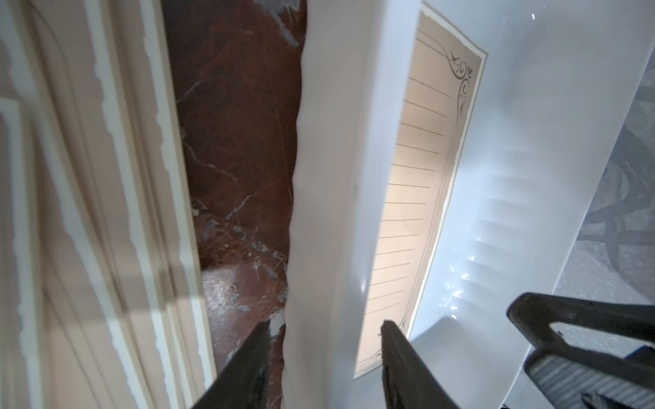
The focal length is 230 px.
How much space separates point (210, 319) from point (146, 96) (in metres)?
0.095

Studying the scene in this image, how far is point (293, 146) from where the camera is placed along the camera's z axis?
0.367 ft

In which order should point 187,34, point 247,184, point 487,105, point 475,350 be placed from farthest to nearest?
point 475,350, point 487,105, point 247,184, point 187,34

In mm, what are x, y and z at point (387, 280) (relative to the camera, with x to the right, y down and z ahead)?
(48, 56, 178)

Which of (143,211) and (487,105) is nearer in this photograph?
(143,211)

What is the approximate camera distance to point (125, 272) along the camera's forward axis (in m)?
0.084

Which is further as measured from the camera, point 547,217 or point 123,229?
point 547,217

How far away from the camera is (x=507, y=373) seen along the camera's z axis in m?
0.216

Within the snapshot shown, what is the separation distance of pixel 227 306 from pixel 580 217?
0.258 metres

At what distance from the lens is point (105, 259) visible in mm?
81

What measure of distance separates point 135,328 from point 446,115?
0.667 ft

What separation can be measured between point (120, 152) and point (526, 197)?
0.895ft

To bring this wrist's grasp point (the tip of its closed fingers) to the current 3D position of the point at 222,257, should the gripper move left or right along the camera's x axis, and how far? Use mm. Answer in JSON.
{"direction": "left", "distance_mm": 49}

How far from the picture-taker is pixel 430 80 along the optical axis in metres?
0.142

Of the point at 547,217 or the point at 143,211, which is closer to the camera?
the point at 143,211

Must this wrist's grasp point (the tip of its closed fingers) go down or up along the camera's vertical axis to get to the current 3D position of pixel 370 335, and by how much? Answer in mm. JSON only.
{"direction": "down", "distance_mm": 50}

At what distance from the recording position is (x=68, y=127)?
6.7 cm

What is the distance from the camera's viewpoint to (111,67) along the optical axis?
2.68 inches

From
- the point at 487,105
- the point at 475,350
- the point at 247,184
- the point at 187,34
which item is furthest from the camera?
the point at 475,350

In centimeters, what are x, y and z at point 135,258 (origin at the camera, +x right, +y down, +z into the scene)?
(-7.0, 1.9, 8.5)

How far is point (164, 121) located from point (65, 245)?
0.049 m

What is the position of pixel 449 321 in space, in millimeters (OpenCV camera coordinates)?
(134, 120, 248)

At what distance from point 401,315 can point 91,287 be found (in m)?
0.204

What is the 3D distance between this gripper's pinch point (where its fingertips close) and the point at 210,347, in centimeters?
6.0

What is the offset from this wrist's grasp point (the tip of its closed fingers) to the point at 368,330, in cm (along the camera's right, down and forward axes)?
(3.4, 4.4, 8.8)

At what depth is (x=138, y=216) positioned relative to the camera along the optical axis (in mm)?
81

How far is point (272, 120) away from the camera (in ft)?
0.337
